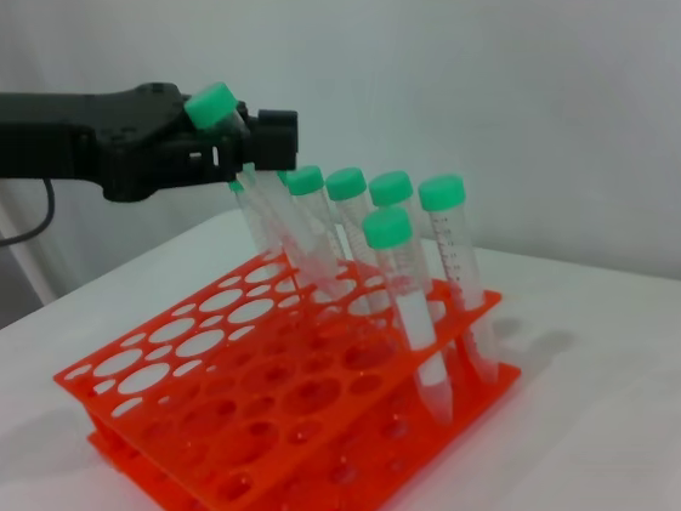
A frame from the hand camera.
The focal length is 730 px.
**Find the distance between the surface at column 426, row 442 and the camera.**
approx. 0.363 m

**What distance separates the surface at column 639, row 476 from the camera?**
approx. 0.317 m

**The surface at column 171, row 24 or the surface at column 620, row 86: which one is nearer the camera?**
the surface at column 620, row 86

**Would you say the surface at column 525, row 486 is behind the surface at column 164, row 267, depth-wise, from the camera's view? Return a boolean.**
false

